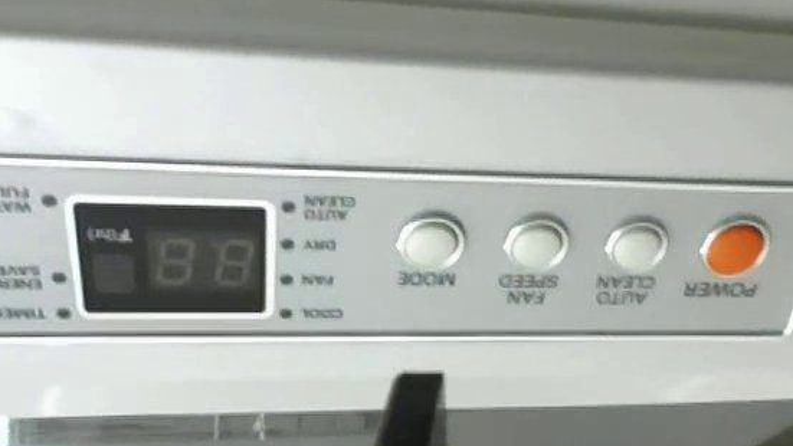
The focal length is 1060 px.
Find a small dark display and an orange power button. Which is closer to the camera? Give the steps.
Small dark display: at (173, 258), depth ≈ 23.4 cm
Orange power button: at (736, 243), depth ≈ 26.4 cm
Comparison: 23.4 < 26.4
Answer: small dark display
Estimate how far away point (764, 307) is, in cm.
28.1
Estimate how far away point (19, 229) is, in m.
0.22
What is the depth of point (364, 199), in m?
0.23
